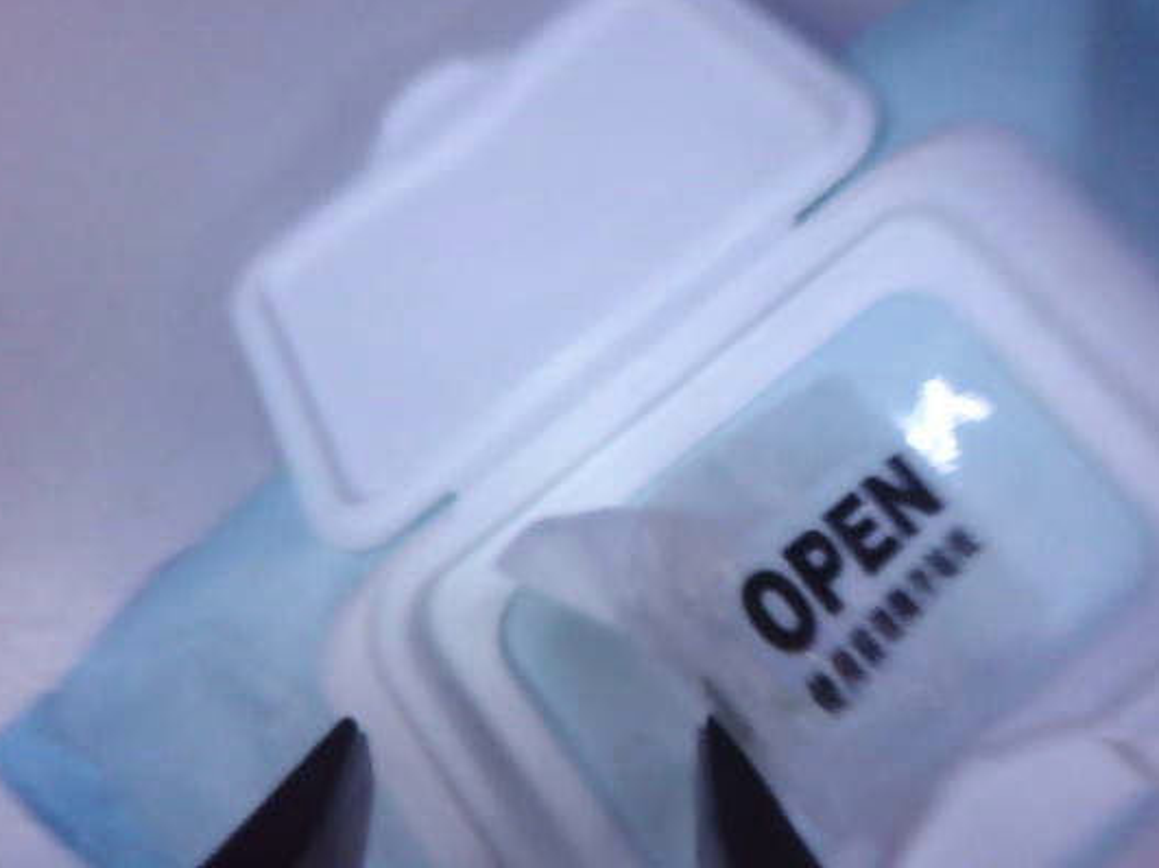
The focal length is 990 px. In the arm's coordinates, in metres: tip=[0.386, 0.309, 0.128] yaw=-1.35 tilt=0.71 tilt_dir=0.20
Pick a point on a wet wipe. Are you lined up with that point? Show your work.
Wet wipe: at (636, 574)
Where the gripper would land if lowered straight down: (556, 665)
Offset right in the picture ≈ 0.011 m
Offset up in the picture ≈ 0.012 m
Picture right, in the arm's axes = (cos(yaw), sin(yaw)) = (cos(-1.35), sin(-1.35)) = (0.219, -0.976)
Picture up, in the arm's axes = (-sin(yaw), cos(yaw)) = (0.976, 0.219)
Move = offset right × picture right + offset up × picture up = 0.011 × (0.219, -0.976) + 0.012 × (0.976, 0.219) = (0.014, -0.008) m
Target = tip + move = (0.386, 0.309) + (0.014, -0.008) = (0.400, 0.301) m
Distance to move = √(0.014² + (-0.008)²) = 0.016 m
Lined up (within 0.02 m)? 0.016 < 0.02, so yes
